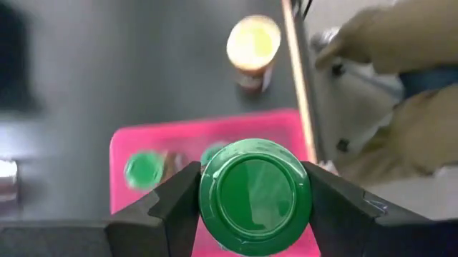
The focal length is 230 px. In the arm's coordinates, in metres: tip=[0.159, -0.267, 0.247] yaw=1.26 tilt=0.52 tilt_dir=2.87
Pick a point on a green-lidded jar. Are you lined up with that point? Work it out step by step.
Green-lidded jar: pixel (255, 193)
Going straight down, the gripper lands at: (252, 171)
Error right in the picture ≈ 0.000 m
Error up in the picture ≈ -0.009 m
Picture right, in the arm's axes = (cos(yaw), sin(yaw)) = (cos(1.26), sin(1.26)) = (0.306, 0.952)
Picture up, in the arm's axes = (-sin(yaw), cos(yaw)) = (-0.952, 0.306)
Move = error right * picture right + error up * picture up = 0.000 * (0.306, 0.952) + (-0.009) * (-0.952, 0.306) = (0.009, -0.003) m
Target = tip + move = (0.159, -0.267) + (0.009, -0.003) = (0.168, -0.270) m
Distance to move = sqrt(0.009^2 + (-0.003)^2) = 0.009 m
Lined up (within 0.02 m)? 0.009 < 0.02, so yes
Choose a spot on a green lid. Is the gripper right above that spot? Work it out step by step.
Green lid: pixel (144, 168)
Going straight down, the gripper lands at: (252, 171)
Error right in the picture ≈ -0.113 m
Error up in the picture ≈ 0.003 m
Picture right, in the arm's axes = (cos(yaw), sin(yaw)) = (cos(1.26), sin(1.26)) = (0.306, 0.952)
Picture up, in the arm's axes = (-sin(yaw), cos(yaw)) = (-0.952, 0.306)
Move = error right * picture right + error up * picture up = -0.113 * (0.306, 0.952) + 0.003 * (-0.952, 0.306) = (-0.037, -0.107) m
Target = tip + move = (0.159, -0.267) + (-0.037, -0.107) = (0.122, -0.374) m
Distance to move = sqrt((-0.037)^2 + (-0.107)^2) = 0.113 m
Lined up (within 0.02 m)? 0.113 >= 0.02, so no
